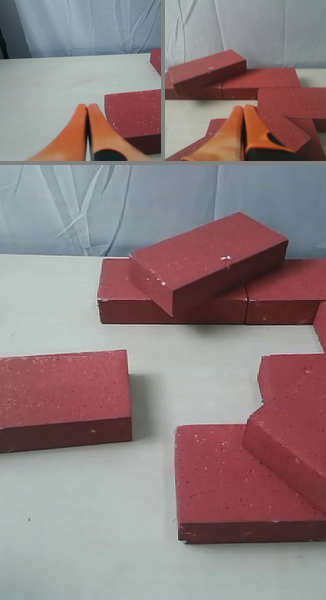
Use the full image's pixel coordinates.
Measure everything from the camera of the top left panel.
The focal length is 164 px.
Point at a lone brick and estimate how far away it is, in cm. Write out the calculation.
Pixel: (153, 113)
Opposite edges: (148, 90), (154, 153)
Size in the image = sqrt((154 - 148)^2 + (153 - 90)^2) = 63 px
Physical size ≈ 12.7 cm
Depth = focal length * physical size / size in the image = 164 * 12.7 / 63 = 33.1 cm
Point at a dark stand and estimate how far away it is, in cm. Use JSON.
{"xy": [1, 42], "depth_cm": 73.5}
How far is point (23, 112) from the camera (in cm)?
41.8
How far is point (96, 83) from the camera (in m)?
0.518
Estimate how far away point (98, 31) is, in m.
0.710
